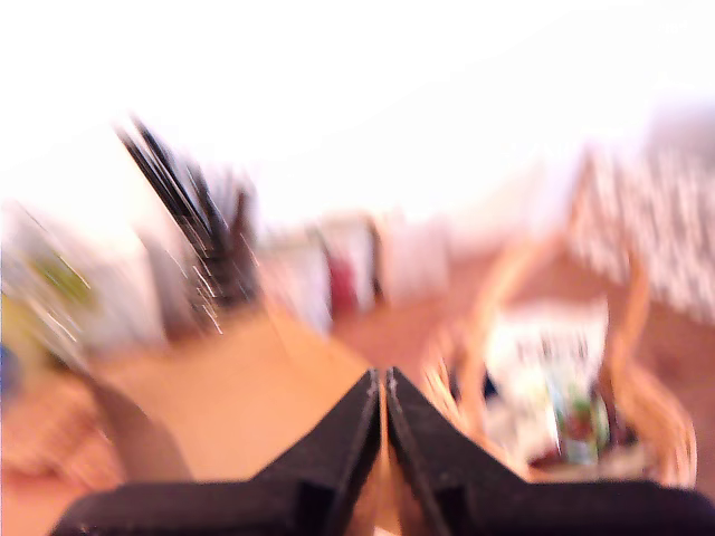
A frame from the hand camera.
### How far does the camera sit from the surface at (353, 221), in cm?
68.4 centimeters.

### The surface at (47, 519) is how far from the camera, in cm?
41.0 centimeters.

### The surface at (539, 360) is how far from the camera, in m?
0.470 meters.

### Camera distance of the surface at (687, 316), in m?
0.660 meters.

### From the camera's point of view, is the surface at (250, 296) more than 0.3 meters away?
Yep.

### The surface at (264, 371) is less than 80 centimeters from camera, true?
Yep.

